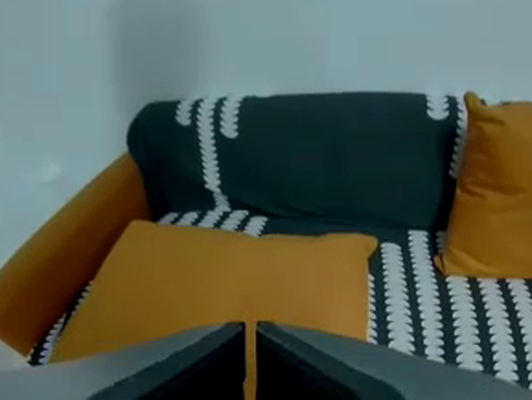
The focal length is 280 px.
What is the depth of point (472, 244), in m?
0.408
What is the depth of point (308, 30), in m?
0.524
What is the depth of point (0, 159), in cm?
97.6
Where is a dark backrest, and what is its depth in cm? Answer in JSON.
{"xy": [359, 153], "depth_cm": 56.6}
